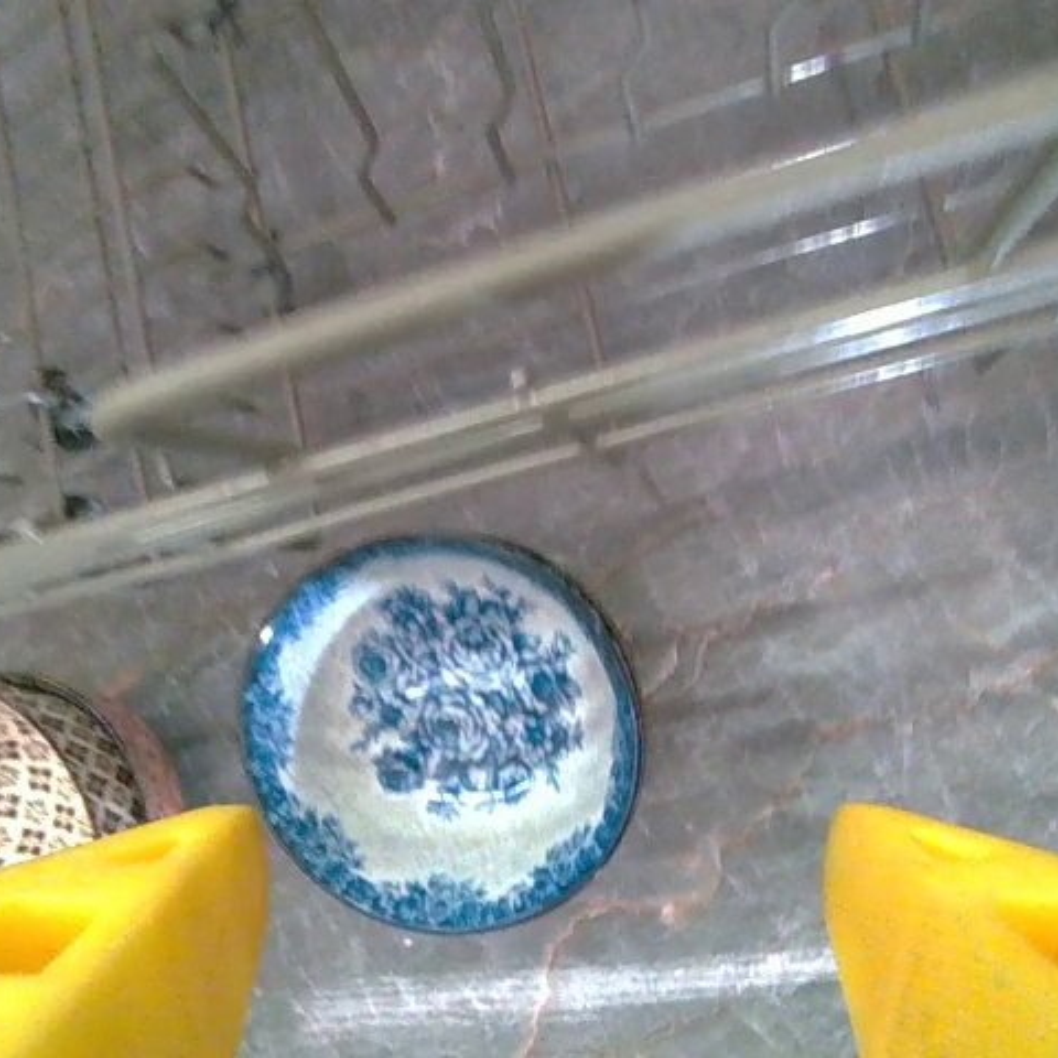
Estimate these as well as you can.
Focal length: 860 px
depth of the dish rack located at 177,318 (m): 0.356
grip width for the round blue-and-white rose-patterned ceramic bowl located at 441,726 (m): 0.114
the round blue-and-white rose-patterned ceramic bowl located at 441,726 distance from lens (m): 0.285
